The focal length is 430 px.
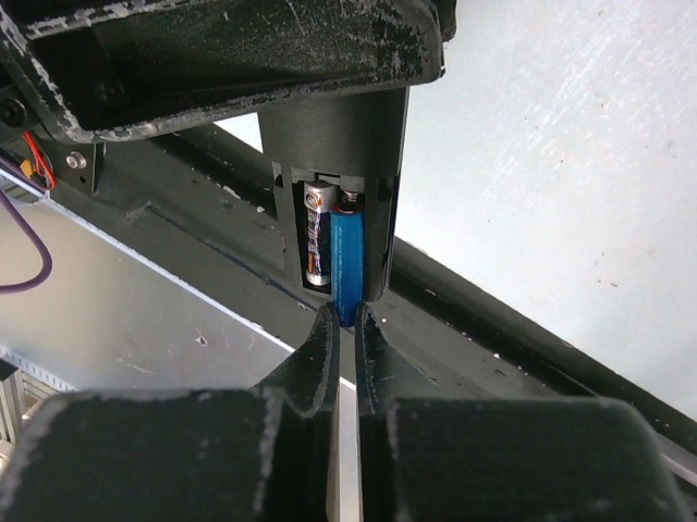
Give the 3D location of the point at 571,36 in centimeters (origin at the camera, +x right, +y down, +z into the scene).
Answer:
(10.5, -10.9, 20.2)

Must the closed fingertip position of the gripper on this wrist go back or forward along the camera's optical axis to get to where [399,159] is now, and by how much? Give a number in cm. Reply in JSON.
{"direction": "back", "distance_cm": 3.3}

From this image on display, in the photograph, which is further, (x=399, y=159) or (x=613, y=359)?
(x=613, y=359)

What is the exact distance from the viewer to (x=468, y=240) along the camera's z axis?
0.284 meters

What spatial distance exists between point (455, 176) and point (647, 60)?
0.107 metres

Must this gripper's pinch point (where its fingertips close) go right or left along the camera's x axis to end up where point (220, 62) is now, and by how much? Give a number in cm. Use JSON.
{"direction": "left", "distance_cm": 2.8}

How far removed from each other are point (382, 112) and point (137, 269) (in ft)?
1.224

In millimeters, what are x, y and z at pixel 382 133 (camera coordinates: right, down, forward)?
(8, -33, 108)

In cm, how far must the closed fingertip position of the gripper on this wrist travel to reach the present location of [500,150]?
15.2

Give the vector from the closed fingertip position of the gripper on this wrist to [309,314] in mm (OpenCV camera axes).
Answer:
(-36, 27, 216)

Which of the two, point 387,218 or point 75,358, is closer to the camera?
point 387,218

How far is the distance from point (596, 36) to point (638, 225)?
109mm

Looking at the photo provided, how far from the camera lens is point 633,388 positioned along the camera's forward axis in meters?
0.318

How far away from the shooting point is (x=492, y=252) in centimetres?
28.4

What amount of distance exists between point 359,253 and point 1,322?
0.659 meters

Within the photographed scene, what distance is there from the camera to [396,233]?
298mm

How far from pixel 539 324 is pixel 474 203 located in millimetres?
110

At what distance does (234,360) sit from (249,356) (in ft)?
0.082

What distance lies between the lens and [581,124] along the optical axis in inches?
8.77

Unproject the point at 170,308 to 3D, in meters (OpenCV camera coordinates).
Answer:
(-0.184, 0.045, 0.427)

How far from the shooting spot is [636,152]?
8.77 inches

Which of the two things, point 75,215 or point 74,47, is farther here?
point 75,215

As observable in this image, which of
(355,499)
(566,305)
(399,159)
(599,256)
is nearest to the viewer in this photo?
(399,159)

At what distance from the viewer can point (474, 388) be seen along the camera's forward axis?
355 mm

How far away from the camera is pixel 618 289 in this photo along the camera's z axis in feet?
0.889

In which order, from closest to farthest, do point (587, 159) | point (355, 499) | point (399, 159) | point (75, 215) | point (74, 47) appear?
point (74, 47), point (399, 159), point (587, 159), point (75, 215), point (355, 499)

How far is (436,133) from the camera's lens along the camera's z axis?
24.9 centimetres
